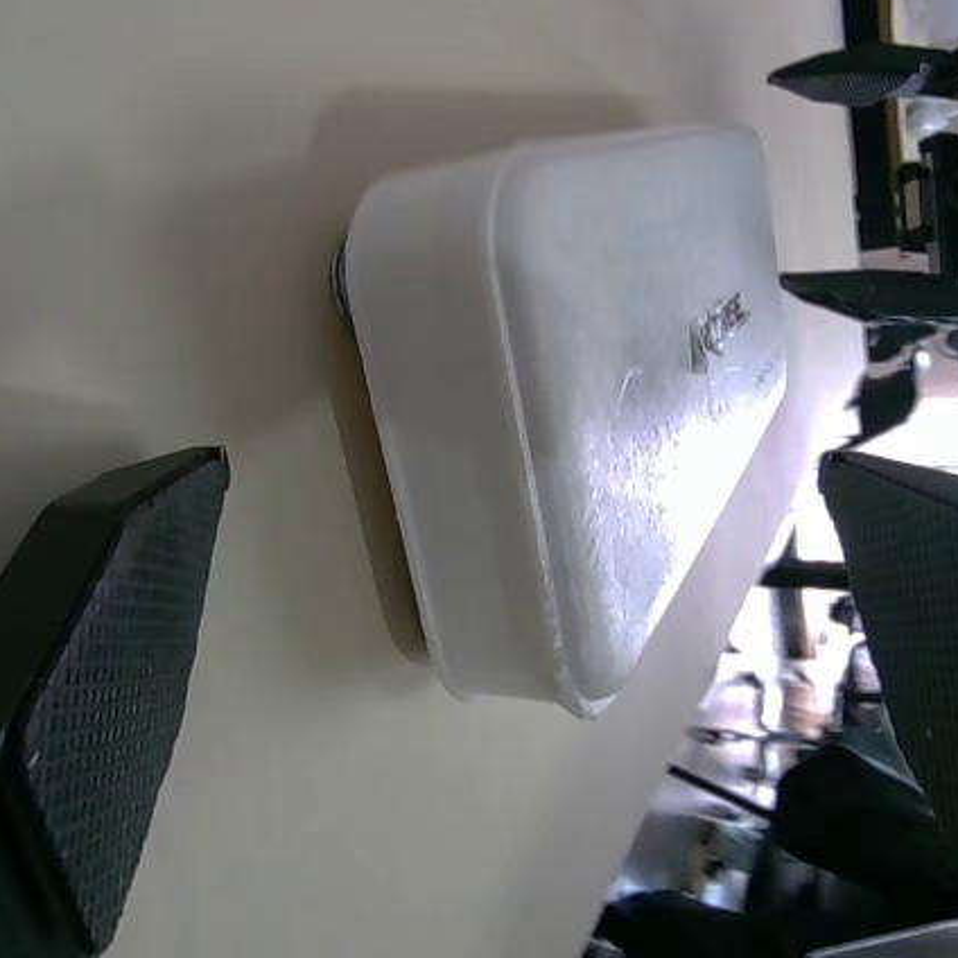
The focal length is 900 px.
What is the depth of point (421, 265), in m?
0.114
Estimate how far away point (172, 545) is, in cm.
8.3
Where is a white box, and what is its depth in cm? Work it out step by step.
Location: (599, 392)
Opposite edges: (538, 143), (625, 683)
Span in the image = √((625 − 538)² + (683 − 143)²) = 547 px
Actual span ≈ 7.8 cm
Depth = focal length × actual span / span in the image = 900 × 7.8 / 547 = 12.8 cm
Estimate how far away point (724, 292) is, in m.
0.196
